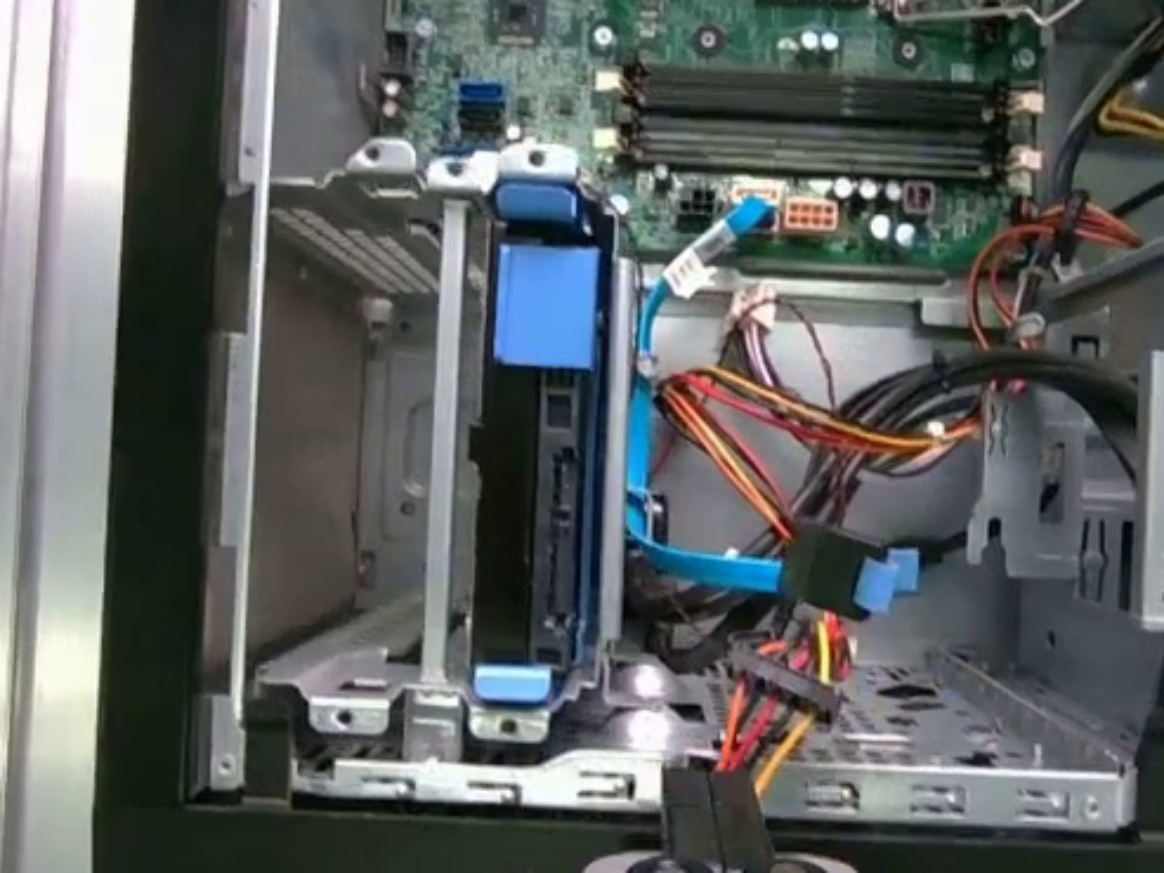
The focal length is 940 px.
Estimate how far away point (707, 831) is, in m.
0.14
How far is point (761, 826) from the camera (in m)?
0.13
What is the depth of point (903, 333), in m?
0.36
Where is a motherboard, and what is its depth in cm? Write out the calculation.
Pixel: (695, 29)
Endpoints: (383, 68), (1040, 78)
Span in the image = sqrt((1040 - 383)^2 + (78 - 68)^2) = 657 px
Physical span ≈ 24.5 cm
Depth = focal length * physical span / span in the image = 940 * 24.5 / 657 = 35.1 cm
